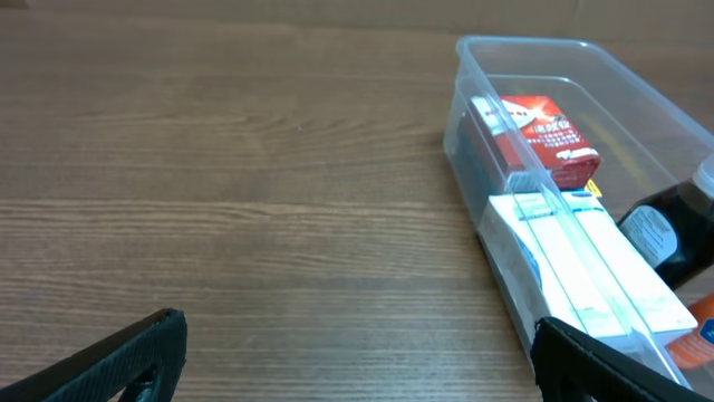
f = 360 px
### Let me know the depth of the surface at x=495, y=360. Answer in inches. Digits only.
8.7

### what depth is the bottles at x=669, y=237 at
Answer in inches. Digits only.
8.6

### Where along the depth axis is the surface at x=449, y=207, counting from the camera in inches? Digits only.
12.1

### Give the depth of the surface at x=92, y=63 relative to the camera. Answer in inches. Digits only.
16.8

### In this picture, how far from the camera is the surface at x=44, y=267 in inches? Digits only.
9.5

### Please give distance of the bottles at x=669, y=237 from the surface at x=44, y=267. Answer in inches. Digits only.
15.9

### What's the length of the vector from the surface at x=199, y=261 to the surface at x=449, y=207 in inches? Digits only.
7.9

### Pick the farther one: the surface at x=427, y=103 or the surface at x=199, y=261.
surface at x=427, y=103

